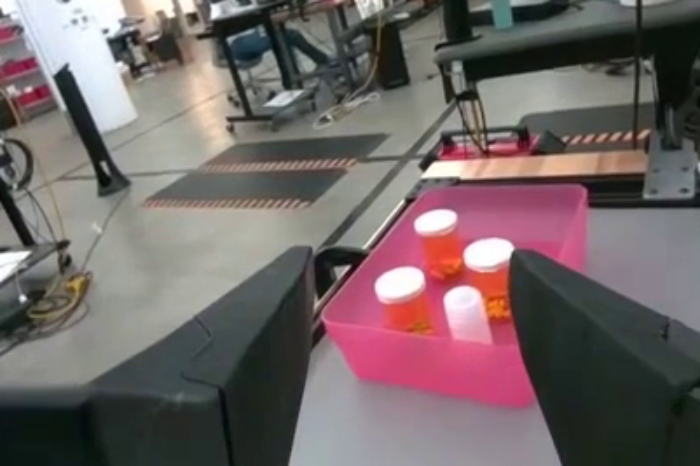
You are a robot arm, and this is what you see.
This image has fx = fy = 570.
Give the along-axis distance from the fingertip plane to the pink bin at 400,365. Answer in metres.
Around 0.284m.
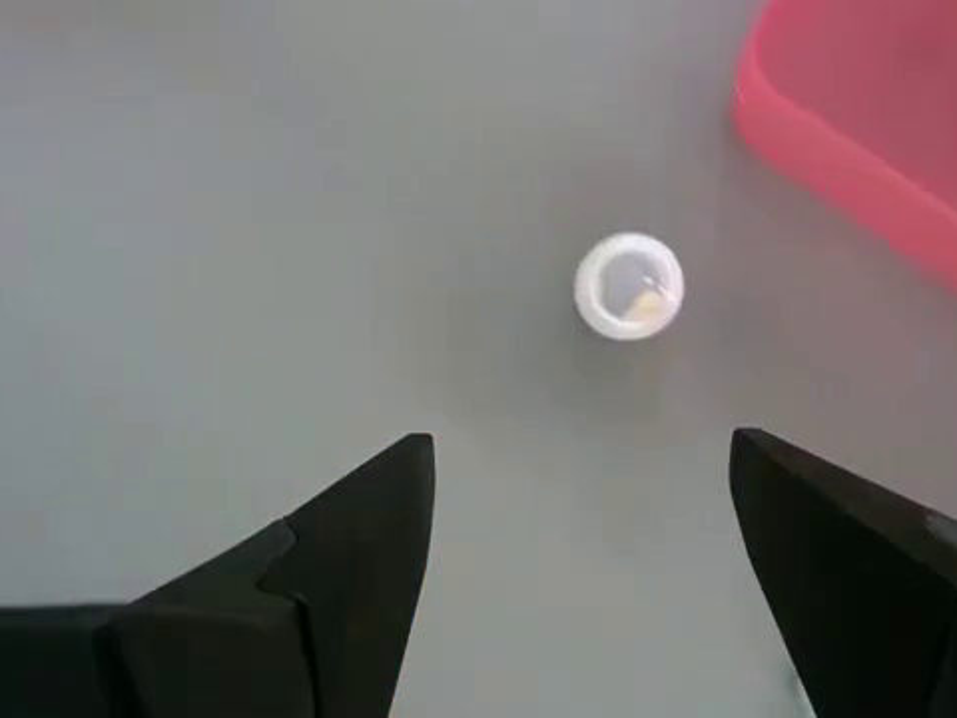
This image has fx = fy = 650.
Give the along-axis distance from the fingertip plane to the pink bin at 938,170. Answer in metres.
Around 0.138m.
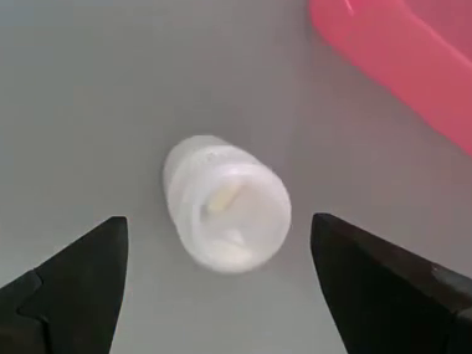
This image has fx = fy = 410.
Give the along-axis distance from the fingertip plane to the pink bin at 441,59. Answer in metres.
Around 0.051m.
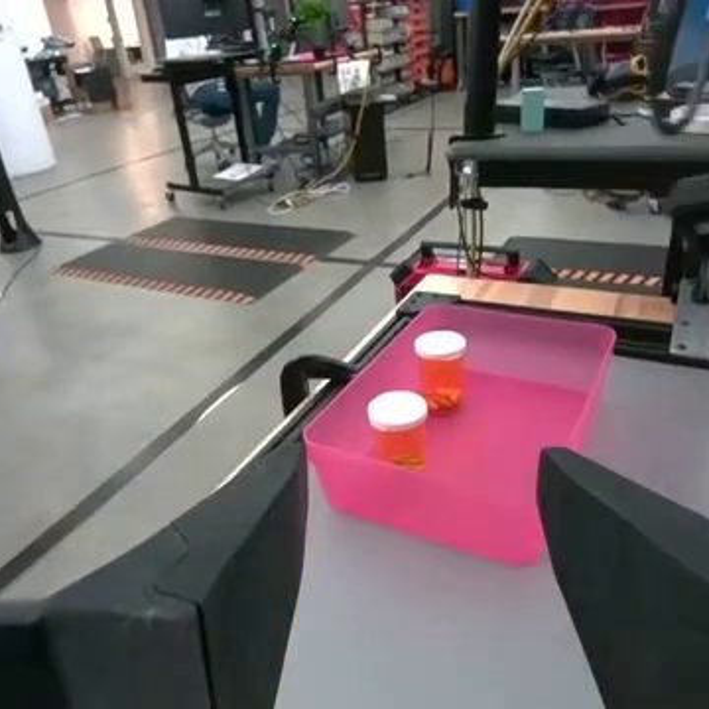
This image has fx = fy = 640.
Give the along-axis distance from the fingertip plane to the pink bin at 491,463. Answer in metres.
Around 0.362m.
